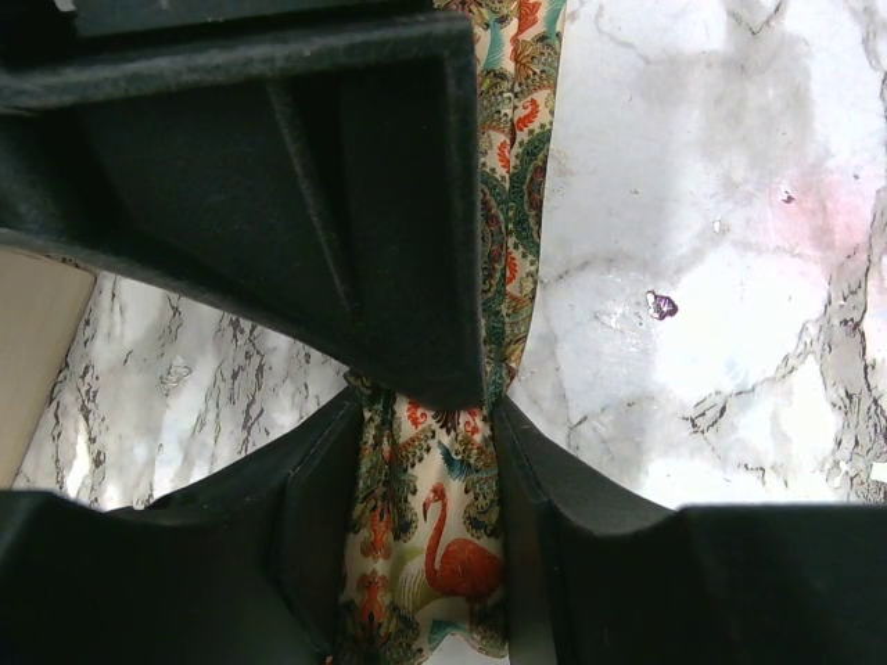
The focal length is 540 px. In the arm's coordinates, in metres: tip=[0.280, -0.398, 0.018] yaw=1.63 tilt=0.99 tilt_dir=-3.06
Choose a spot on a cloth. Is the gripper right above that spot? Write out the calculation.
Cloth: at (423, 582)
Spot straight below the gripper: (423, 407)
Offset right in the image ≈ 0.002 m
Offset up in the image ≈ -0.037 m
Image right, in the arm's axes = (cos(yaw), sin(yaw)) = (cos(1.63), sin(1.63)) = (-0.059, 0.998)
Image up, in the arm's axes = (-sin(yaw), cos(yaw)) = (-0.998, -0.059)
Move = offset right × image right + offset up × image up = 0.002 × (-0.059, 0.998) + (-0.037) × (-0.998, -0.059) = (0.037, 0.004) m
New position = tip + move = (0.280, -0.398) + (0.037, 0.004) = (0.317, -0.394) m
Distance to move = √(0.037² + 0.004²) = 0.037 m
Lined up (within 0.02 m)? 0.037 ≥ 0.02, so no
